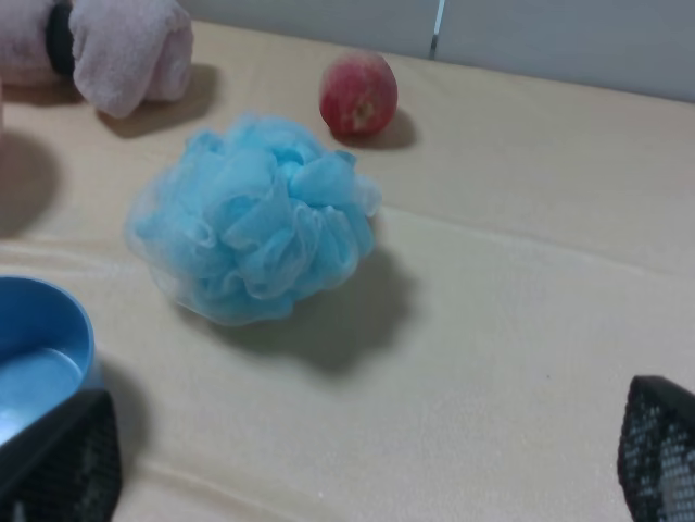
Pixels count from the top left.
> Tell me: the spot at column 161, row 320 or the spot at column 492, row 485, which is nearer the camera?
The spot at column 492, row 485
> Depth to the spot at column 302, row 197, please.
Approximately 15.2 inches
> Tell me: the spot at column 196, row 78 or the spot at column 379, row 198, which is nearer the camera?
The spot at column 379, row 198
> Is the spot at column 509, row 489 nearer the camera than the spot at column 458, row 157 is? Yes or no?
Yes
